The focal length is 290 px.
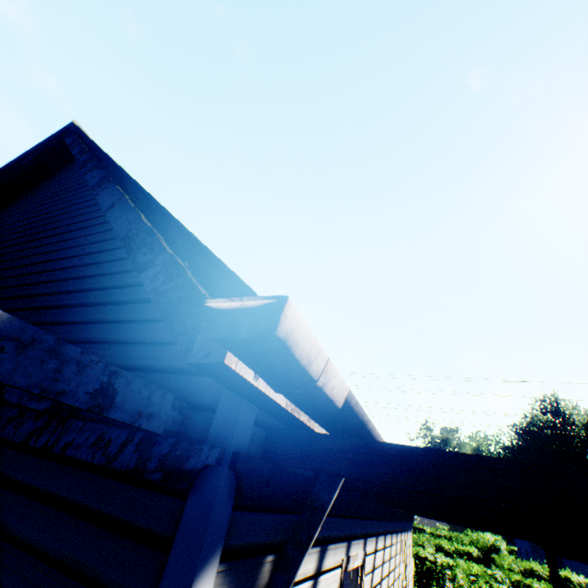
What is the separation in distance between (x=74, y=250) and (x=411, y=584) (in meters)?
10.4

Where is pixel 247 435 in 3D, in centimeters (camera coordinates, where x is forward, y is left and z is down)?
(132, 21, 63)

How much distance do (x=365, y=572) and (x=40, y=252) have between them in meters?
5.10

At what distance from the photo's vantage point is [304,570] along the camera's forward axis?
1.81 metres

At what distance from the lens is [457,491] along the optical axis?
1095 mm

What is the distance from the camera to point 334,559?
232 centimetres

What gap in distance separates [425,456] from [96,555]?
1374 mm

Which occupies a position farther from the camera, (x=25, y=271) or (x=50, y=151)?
(x=50, y=151)

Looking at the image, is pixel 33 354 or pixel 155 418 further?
pixel 155 418

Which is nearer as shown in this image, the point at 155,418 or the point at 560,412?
the point at 155,418

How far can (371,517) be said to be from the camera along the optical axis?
144 inches

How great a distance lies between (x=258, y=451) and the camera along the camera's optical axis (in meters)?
1.42

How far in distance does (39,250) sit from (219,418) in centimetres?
365

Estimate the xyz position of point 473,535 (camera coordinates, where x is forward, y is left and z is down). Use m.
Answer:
(30.02, -18.34, 24.62)

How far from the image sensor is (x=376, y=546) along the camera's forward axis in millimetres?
3805

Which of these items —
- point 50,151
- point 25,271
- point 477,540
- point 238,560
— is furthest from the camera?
point 477,540

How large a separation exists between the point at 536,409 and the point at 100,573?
257ft

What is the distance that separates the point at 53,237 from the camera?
360cm

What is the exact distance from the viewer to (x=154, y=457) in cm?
126

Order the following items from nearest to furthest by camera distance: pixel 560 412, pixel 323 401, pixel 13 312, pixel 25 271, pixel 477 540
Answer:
pixel 323 401 → pixel 13 312 → pixel 25 271 → pixel 477 540 → pixel 560 412

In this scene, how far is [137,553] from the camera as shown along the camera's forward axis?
3.65ft

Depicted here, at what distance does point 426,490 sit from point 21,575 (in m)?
1.71

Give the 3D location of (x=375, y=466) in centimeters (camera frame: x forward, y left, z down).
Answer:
(124, -34, 72)
